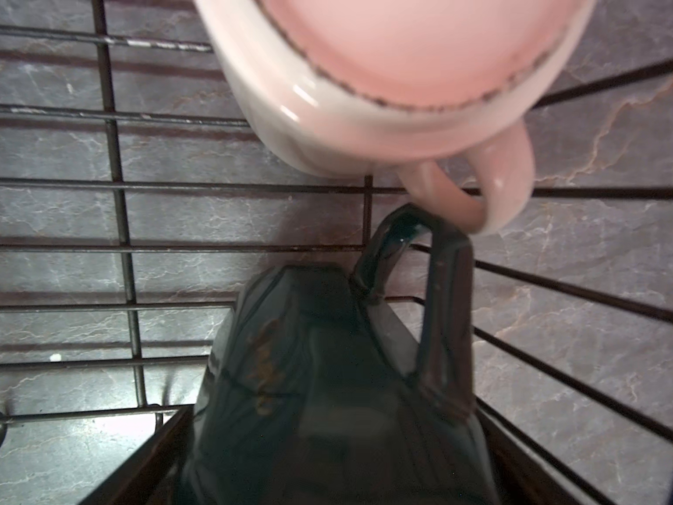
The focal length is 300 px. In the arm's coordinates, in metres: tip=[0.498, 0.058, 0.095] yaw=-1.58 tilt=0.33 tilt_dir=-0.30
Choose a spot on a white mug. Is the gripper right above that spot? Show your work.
White mug: at (367, 84)
Where the gripper would land: (306, 326)
Gap right in the picture ≈ 0.006 m
Gap up in the picture ≈ 0.084 m
Picture right, in the arm's axes = (cos(yaw), sin(yaw)) = (cos(-1.58), sin(-1.58)) = (-0.009, -1.000)
Picture up, in the arm's axes = (-sin(yaw), cos(yaw)) = (1.000, -0.009)
Move = gap right × picture right + gap up × picture up = 0.006 × (-0.009, -1.000) + 0.084 × (1.000, -0.009) = (0.084, -0.007) m
Target = tip + move = (0.498, 0.058) + (0.084, -0.007) = (0.582, 0.051) m
Distance to move = √(0.084² + (-0.007)²) = 0.084 m
Lined up (within 0.02 m)? 0.084 ≥ 0.02, so no
